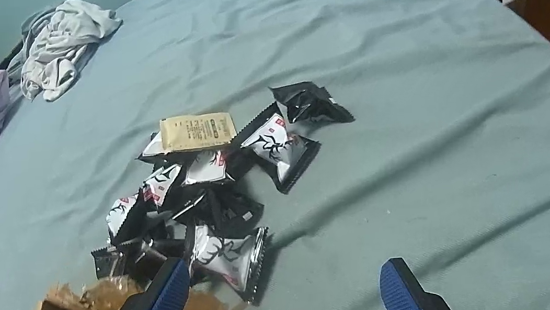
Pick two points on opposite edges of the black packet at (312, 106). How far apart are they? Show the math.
Actual size ≈ 3.7 cm
Edges: (312, 82), (312, 121)
Size in the image = 121 - 82 = 39 px
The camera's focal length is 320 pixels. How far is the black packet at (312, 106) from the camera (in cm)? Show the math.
Depth = focal length · actual size / size in the image = 320 · 3.7 / 39 = 30.4 cm
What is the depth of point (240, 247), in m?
0.23
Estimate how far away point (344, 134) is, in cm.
28.9
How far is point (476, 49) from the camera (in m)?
0.31
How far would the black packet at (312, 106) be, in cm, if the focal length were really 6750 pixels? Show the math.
Depth = focal length · actual size / size in the image = 6750 · 3.7 / 39 = 640.4 cm
